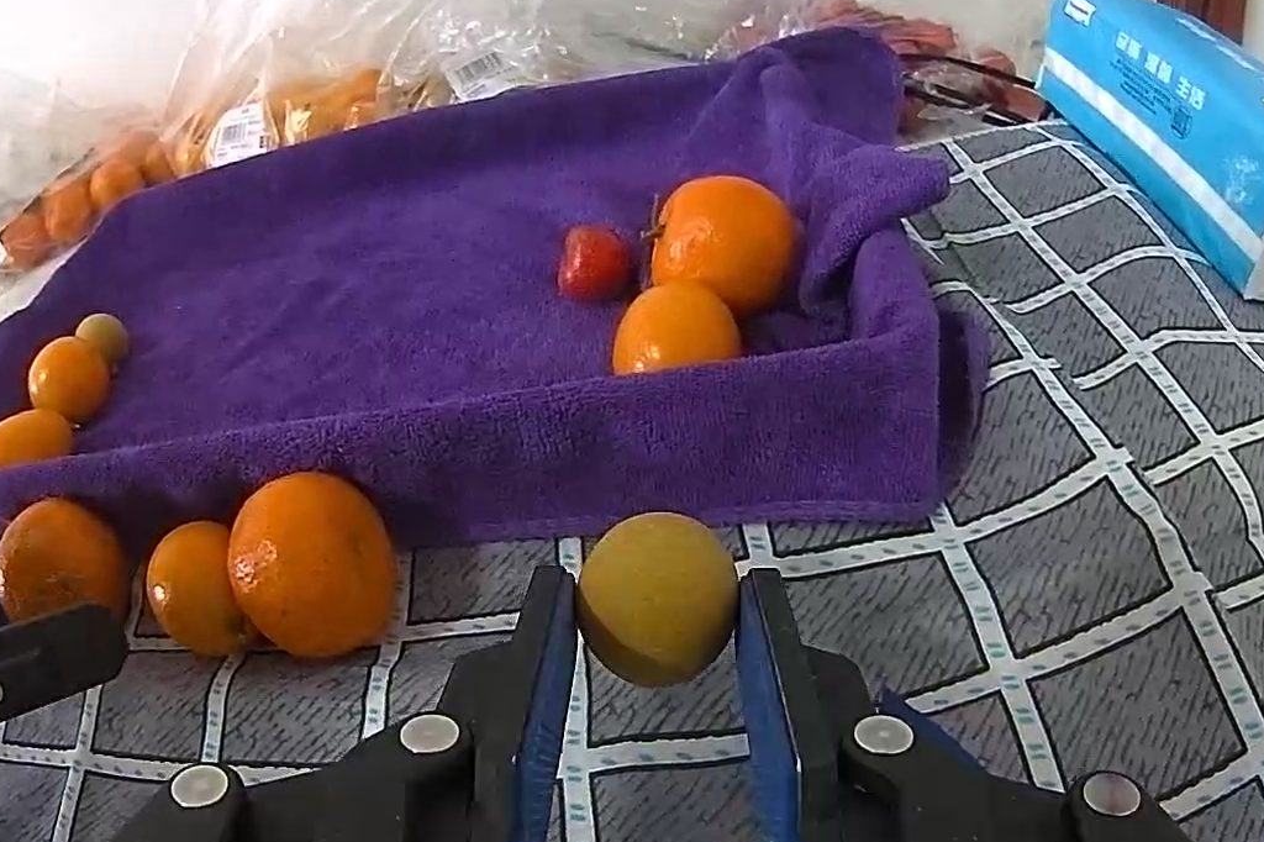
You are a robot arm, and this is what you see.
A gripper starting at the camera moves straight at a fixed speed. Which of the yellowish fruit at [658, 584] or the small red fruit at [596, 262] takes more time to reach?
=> The small red fruit
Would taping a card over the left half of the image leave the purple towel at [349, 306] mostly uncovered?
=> No
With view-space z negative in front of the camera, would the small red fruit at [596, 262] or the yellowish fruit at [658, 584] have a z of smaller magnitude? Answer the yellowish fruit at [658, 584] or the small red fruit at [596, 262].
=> The yellowish fruit
